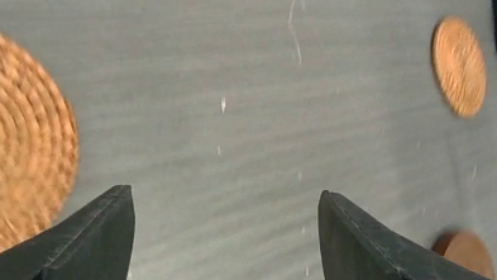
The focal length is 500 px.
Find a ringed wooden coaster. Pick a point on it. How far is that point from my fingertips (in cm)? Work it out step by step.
Where the fingertips would meet: pixel (224, 198), depth ≈ 14.9 cm
Ringed wooden coaster: pixel (457, 57), depth ≈ 49.4 cm
Ahead = object depth − fingertip depth = 49.4 − 14.9 = 34.5 cm
Right of the fingertips ≈ 22.8 cm
Down from the fingertips ≈ -10.1 cm
Total distance = √(ahead² + right² + down²) = √(34.5² + 22.8² + (-10.1)²) = 42.6 cm
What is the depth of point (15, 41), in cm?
22.9
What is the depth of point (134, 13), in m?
0.272
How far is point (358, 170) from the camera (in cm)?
37.9
